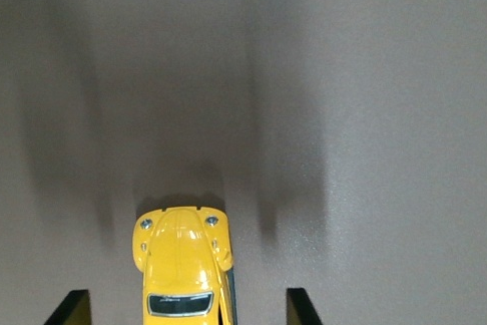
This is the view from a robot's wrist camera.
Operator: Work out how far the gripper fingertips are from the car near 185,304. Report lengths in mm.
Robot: 3mm
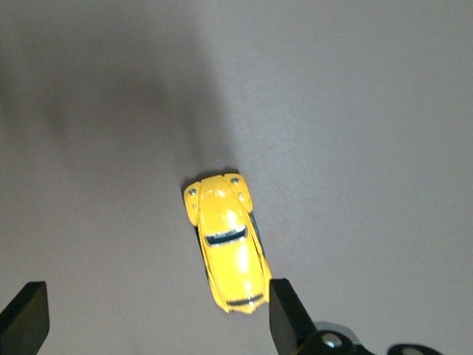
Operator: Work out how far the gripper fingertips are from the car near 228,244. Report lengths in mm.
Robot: 93mm
